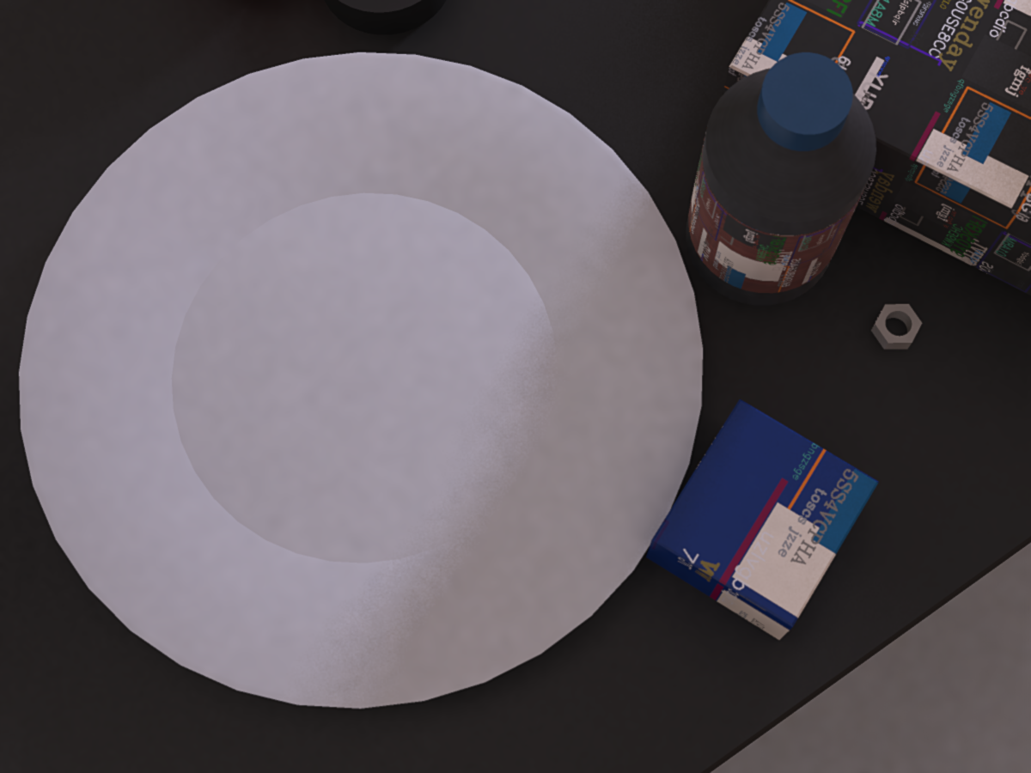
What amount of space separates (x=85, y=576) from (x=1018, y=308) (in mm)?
378

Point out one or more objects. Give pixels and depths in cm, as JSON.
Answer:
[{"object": "bottle", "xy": [778, 179], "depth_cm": 55.2}, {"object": "nut", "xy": [901, 314], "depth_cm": 63.9}]

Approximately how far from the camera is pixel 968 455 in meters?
0.63

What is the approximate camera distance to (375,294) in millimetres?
647

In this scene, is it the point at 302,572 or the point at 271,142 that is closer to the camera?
the point at 302,572

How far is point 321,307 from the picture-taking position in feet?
2.12

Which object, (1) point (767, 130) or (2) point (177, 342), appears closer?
(1) point (767, 130)

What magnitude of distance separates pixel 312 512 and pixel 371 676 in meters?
0.07

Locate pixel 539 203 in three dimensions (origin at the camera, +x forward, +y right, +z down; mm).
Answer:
(650, 10, -74)

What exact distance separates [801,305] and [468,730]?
0.699 feet

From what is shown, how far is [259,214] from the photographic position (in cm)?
65.7

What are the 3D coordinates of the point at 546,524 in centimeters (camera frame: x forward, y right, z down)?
(61.4, 1.2, 5.3)

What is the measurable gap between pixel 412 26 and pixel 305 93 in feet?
0.19

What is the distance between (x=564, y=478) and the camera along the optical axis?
620mm

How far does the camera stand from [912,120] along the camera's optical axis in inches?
23.70

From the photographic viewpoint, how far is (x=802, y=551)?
1.907 ft

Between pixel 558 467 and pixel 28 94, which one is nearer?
pixel 558 467

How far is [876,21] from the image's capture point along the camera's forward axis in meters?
0.61
